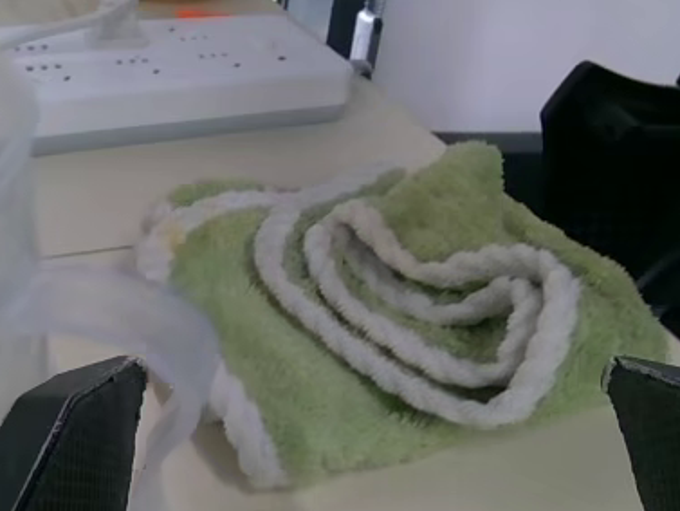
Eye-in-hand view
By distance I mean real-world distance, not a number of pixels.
Query: Please compute the straight-line distance between the spot at (532, 445) and the spot at (679, 98).
Result: Around 71.6 centimetres
Query: Tell which is farther away: the spot at (462, 226) or the spot at (679, 98).
Result: The spot at (679, 98)
Query: What's the distance from my viewpoint to the spot at (42, 42)?
Result: Around 32.3 centimetres
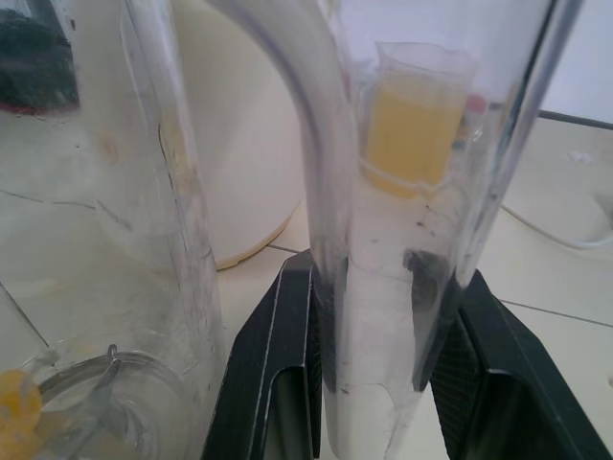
Query: Please compute the straight-line distance between the spot at (480, 282) and the spot at (565, 402).
Result: Around 2.4 centimetres
Query: What's the distance from my viewpoint to the spot at (565, 402)?
Result: Around 5.7 centimetres
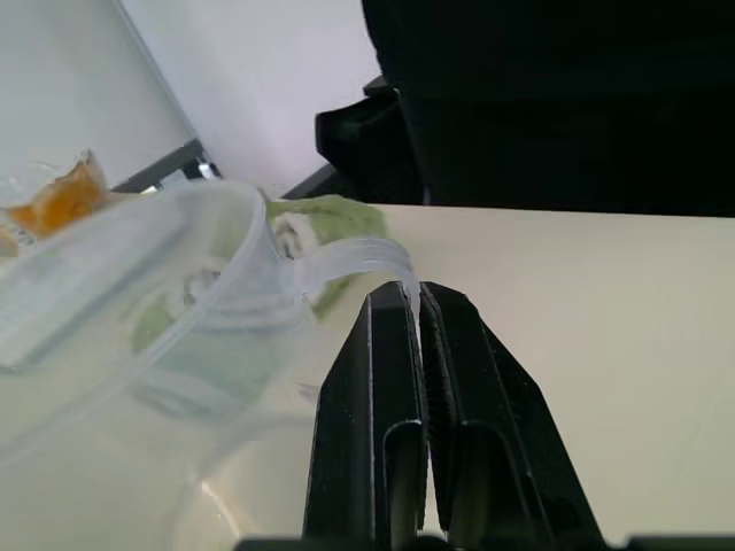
Query: Please compute the straight-line distance between the spot at (425, 435) and the spot at (165, 63).
Result: Around 91.4 centimetres
Query: What's the distance from my viewpoint to the spot at (425, 435)?
Result: Around 5.9 centimetres
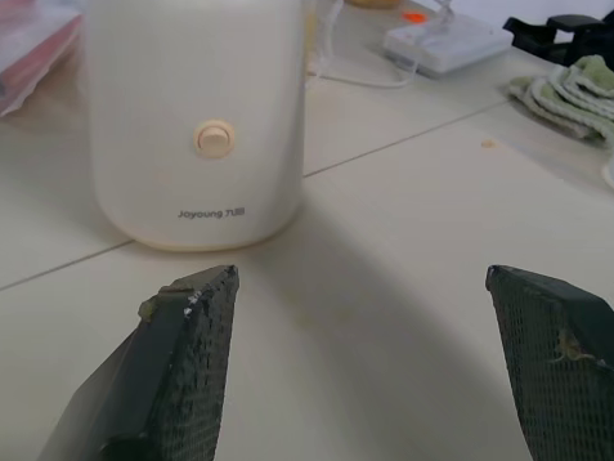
Query: Please compute the straight-line distance between the spot at (112, 179) and the spot at (444, 47).
Result: Around 43.3 centimetres
Query: What's the distance from my viewpoint to the spot at (220, 10)?
Result: Around 23.9 centimetres
